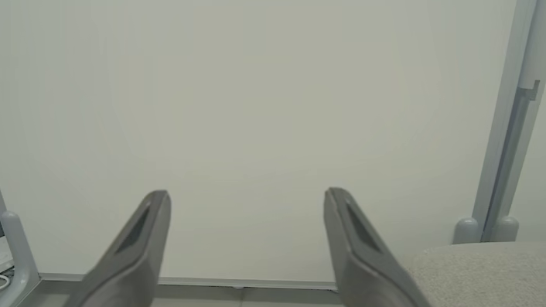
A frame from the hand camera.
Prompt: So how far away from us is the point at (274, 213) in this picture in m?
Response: ~0.761 meters

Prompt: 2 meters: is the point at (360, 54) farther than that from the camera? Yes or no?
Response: no

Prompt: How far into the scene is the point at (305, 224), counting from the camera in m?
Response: ~0.769 meters

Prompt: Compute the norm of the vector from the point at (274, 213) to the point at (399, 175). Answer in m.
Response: ~0.248 meters

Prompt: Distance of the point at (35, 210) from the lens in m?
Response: ~0.773 meters

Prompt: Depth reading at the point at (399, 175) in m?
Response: ~0.728 meters

